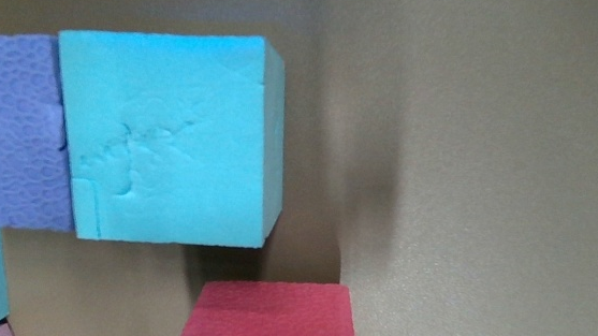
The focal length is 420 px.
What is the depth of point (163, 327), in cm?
20.0
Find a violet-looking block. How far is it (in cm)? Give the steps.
Location: (11, 172)
Endpoints: (12, 35), (12, 227)
Span in pixels = 227 - 35 = 192 px
Physical span ≈ 5.6 cm
Distance = focal length × physical span / span in pixels = 420 × 5.6 / 192 = 12.2 cm
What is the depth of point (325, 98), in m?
0.172
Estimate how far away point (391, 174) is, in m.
0.177
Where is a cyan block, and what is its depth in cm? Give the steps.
Location: (175, 116)
Endpoints: (166, 241), (173, 35)
Span in pixels = √((173 - 166)² + (241 - 35)²) = 206 px
Physical span ≈ 6.0 cm
Distance = focal length × physical span / span in pixels = 420 × 6.0 / 206 = 12.2 cm
